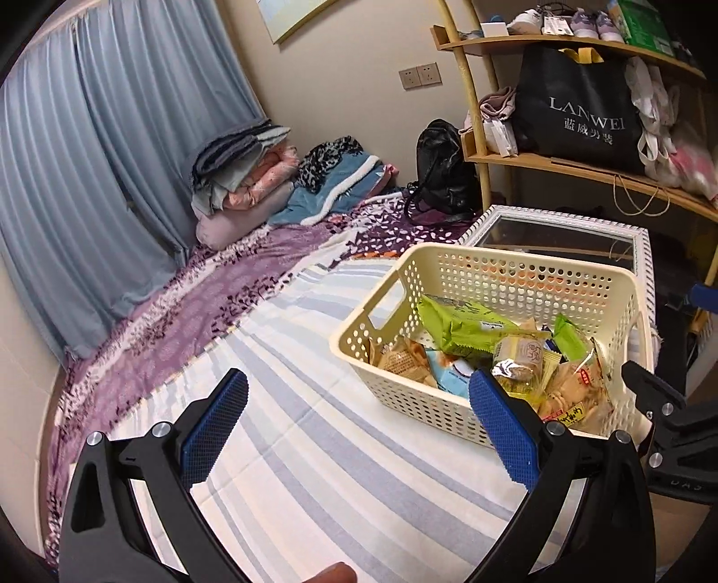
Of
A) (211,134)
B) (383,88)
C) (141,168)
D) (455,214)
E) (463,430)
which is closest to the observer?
(463,430)

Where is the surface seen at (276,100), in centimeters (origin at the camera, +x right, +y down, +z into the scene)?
(-49.0, -119.3, 134.3)

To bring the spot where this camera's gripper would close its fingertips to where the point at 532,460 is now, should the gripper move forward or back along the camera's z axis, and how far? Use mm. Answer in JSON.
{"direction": "back", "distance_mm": 76}

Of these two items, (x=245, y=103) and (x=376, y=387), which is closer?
(x=376, y=387)

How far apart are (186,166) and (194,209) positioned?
0.270m

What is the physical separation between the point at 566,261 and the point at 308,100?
4.832 ft

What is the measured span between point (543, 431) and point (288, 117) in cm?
178.1

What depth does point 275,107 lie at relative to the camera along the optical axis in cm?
138.7

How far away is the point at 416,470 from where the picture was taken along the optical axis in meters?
0.224

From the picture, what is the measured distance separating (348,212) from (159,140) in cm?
122.8

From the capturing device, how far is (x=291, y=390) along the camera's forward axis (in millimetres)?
365

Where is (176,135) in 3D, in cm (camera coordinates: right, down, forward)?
(-106.4, -94.1, 117.5)

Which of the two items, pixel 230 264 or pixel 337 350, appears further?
pixel 230 264

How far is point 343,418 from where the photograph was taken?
0.994 feet

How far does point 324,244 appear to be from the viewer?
0.905 m

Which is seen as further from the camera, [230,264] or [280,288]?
[230,264]

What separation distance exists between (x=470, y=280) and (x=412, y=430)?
19.4 centimetres

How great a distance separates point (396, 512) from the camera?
0.636 ft

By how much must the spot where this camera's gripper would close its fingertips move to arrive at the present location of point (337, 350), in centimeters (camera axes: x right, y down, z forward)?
(-1.6, 1.7, 11.9)

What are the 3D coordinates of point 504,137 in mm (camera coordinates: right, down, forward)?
(358, -378, 517)

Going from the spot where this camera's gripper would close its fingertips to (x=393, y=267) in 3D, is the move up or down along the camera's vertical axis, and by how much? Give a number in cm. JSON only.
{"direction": "up", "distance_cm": 6.6}

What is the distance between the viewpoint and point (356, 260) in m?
0.640

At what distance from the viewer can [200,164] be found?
0.987 metres

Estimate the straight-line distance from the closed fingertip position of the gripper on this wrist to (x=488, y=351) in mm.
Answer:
143

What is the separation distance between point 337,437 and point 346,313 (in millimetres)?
223

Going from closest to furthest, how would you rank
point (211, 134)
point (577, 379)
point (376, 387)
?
point (577, 379) < point (376, 387) < point (211, 134)

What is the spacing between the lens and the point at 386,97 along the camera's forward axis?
0.931 metres
